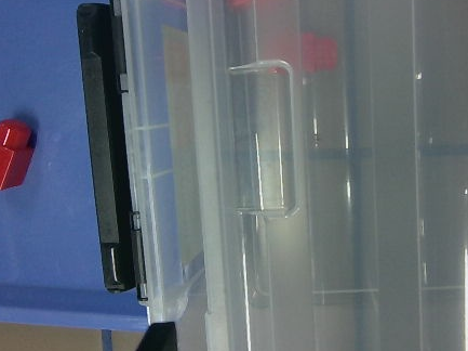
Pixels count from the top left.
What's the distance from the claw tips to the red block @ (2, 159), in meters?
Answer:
0.374
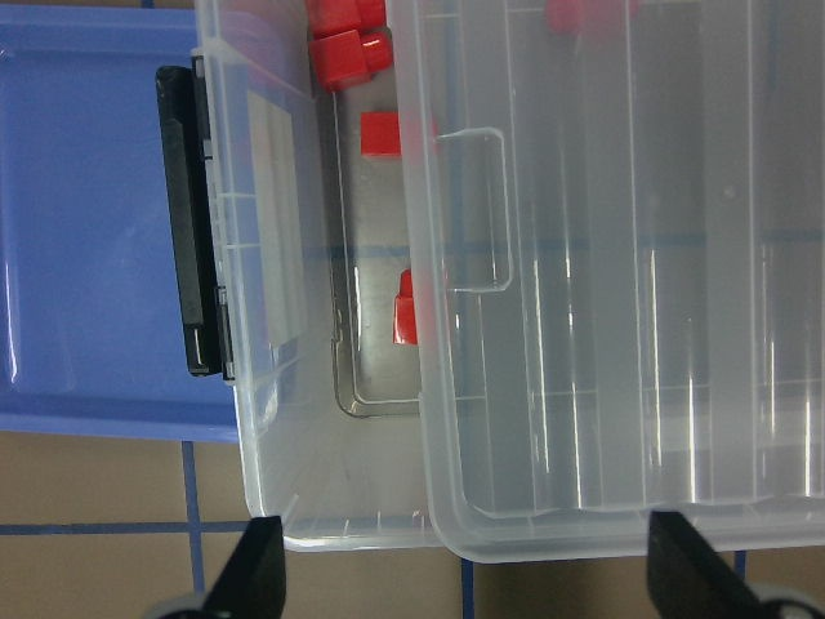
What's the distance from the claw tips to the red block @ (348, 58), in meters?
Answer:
0.366
